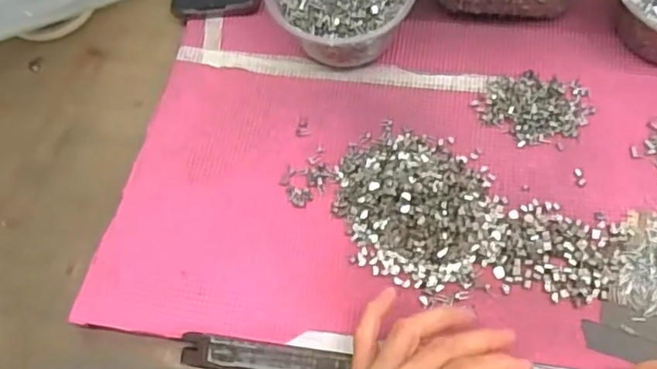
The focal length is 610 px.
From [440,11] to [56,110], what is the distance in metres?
0.327

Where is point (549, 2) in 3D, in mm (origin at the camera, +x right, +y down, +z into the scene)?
(178, -146, 471)

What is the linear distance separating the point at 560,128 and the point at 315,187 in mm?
191

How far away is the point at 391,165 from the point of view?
0.430 metres

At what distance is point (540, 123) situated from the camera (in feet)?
1.468

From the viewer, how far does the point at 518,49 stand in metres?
0.498

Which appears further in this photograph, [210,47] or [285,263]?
[210,47]

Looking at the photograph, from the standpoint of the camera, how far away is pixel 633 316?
37.7 cm

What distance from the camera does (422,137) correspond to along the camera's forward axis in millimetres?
457

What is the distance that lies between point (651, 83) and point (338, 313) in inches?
11.99

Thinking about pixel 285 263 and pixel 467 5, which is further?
pixel 467 5

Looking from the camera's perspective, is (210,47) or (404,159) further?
(210,47)

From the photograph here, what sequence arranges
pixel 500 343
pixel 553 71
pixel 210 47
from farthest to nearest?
pixel 210 47, pixel 553 71, pixel 500 343

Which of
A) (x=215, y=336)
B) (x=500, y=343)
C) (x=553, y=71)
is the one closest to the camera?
(x=500, y=343)

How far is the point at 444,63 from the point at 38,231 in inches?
13.22

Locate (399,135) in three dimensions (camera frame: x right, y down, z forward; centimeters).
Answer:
(5.5, -3.7, 46.0)

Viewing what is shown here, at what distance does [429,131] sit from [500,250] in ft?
0.361

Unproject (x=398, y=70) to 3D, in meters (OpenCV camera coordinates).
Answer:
(0.058, -0.093, 0.493)

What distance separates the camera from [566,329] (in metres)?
0.379

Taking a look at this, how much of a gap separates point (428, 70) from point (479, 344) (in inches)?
9.41

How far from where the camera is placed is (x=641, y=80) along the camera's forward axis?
0.459 metres

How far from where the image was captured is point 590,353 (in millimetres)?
371

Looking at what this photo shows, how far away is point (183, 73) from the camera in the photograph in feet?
1.694
